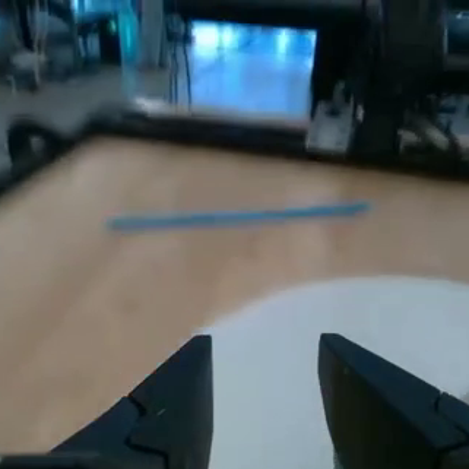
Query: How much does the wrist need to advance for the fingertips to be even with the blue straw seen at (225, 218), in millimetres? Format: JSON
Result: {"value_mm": 345}
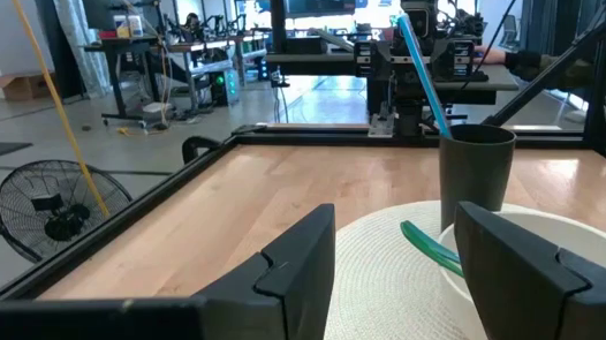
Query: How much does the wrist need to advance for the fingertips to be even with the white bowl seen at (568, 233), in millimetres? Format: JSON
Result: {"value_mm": 188}
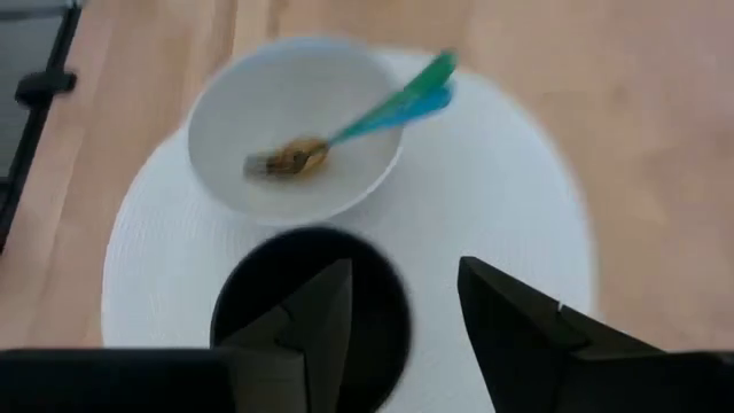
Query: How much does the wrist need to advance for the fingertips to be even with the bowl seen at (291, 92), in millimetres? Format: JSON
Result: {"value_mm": 196}
